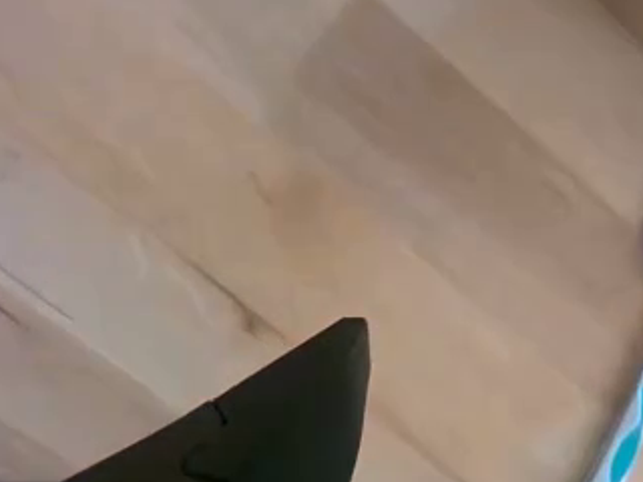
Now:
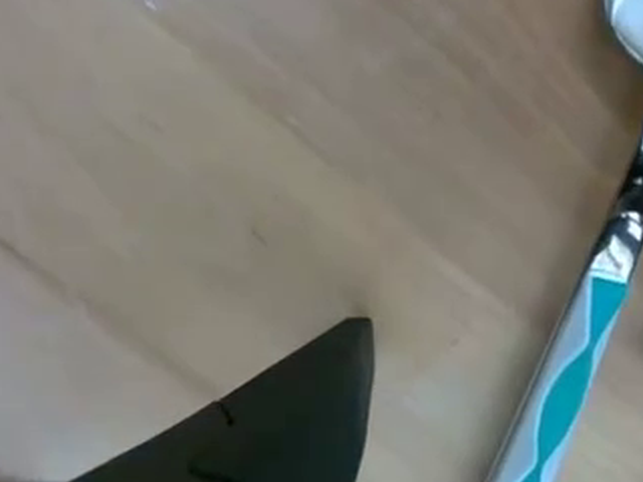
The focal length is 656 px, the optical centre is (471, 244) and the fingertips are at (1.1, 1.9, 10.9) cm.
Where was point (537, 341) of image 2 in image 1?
[610, 419]
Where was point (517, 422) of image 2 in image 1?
[597, 465]
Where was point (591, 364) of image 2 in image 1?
[642, 432]
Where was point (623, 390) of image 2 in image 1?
out of view
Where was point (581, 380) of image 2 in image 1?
[636, 441]
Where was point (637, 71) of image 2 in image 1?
out of view
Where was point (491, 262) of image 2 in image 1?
[580, 369]
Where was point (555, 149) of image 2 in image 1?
[620, 311]
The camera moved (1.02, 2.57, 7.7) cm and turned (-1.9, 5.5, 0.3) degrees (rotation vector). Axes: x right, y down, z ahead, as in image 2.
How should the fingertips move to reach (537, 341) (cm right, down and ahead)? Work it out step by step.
Same point in image 1: (610, 419)
Lens distortion: small
With the camera's turn undone = (610, 419) rotated by (1.9, -5.5, -0.3) degrees = (545, 393)
Parallax in y = 393 - 341 = 52 px
Pixels from centre = 393 - 244 = 149 px
Depth = (focal length × move down - pixels from centre × move ahead) / parallax = (656 × 2.57 - 149 × 7.7) / 52 = (1685.92 - 1147.3) / 52 = 538.62 / 52 = 10.4 cm
Right of the camera = (x - centre x) × depth / focal length = (537 - 471) × 10.4 / 656 = 1.0 cm
Down from the camera = (y - centre y) × depth / focal length = (341 - 244) × 10.4 / 656 = 1.5 cm
Offset = (right, down, depth) - fingertips = (1.0, 1.5, 10.4) - (1.1, 1.9, 10.9) = (-0.1, -0.4, -0.5) cm
Between the fingers? yes
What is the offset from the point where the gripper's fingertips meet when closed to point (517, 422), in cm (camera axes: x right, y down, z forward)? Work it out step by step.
Same point in image 1: (597, 465)
Lens distortion: small
With the camera's turn undone = (597, 465) rotated by (1.9, -5.5, -0.3) degrees = (533, 438)
Parallax in x = 533 - 517 = 16 px
Pixels from centre = 533 - 471 = 62 px
Depth = (focal length × move right - pixels from centre × move ahead) / parallax = (656 × 1.02 - 62 × 7.7) / 16 = (669.12 - 477.4) / 16 = 191.72 / 16 = 12.0 cm
Right of the camera = (x - centre x) × depth / focal length = (517 - 471) × 12.0 / 656 = 0.8 cm
Down from the camera = (y - centre y) × depth / focal length = (422 - 244) × 12.0 / 656 = 3.3 cm
Offset = (right, down, depth) - fingertips = (0.8, 3.3, 12.0) - (1.1, 1.9, 10.9) = (-0.3, 1.4, 1.1) cm
Between the fingers? maybe
